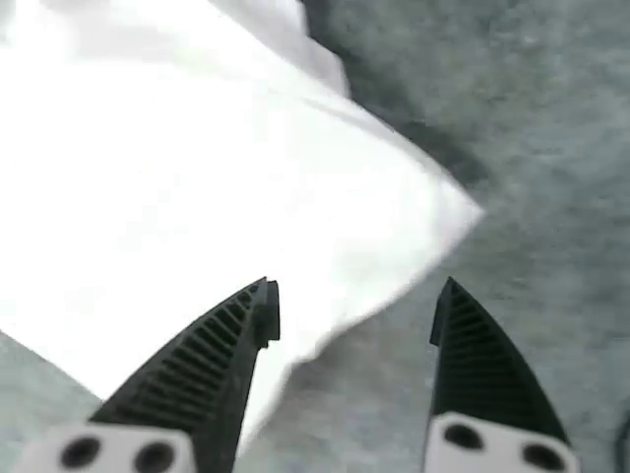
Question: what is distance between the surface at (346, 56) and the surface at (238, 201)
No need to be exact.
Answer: 7 centimetres

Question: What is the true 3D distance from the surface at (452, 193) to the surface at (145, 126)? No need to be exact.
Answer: 11 centimetres

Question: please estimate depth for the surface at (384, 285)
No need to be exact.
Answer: 17 centimetres

